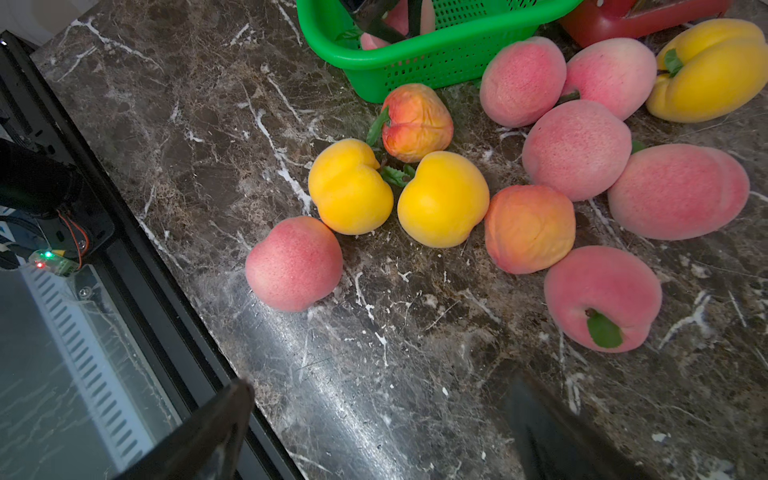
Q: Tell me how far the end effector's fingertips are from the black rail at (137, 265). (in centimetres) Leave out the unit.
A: 35.2
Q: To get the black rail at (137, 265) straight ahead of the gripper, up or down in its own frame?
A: down
